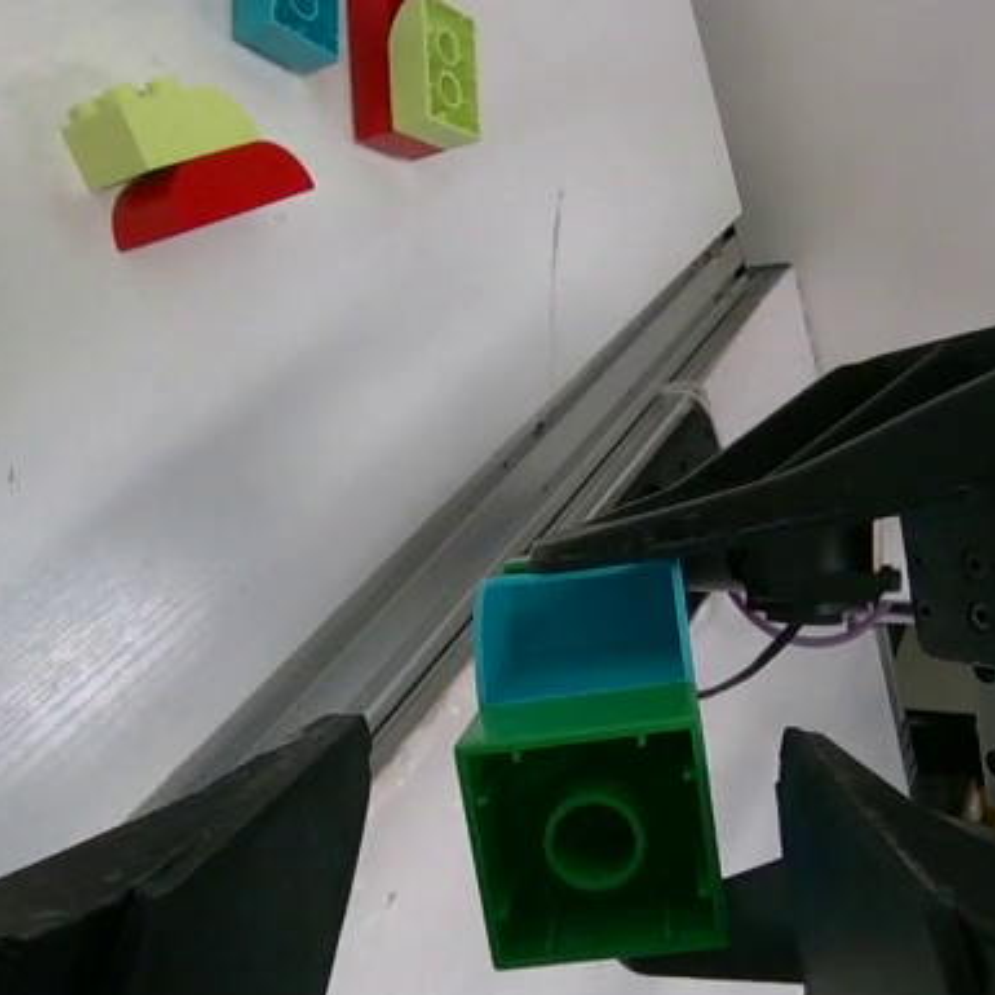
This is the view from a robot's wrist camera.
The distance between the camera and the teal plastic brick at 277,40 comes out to 14.0 inches.
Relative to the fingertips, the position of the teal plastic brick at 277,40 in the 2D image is higher.
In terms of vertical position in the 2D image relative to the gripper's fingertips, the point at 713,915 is further down.
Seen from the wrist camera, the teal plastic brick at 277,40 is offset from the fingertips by 4.5 inches to the left.
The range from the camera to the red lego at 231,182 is 12.8 inches.
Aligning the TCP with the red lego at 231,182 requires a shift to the left.
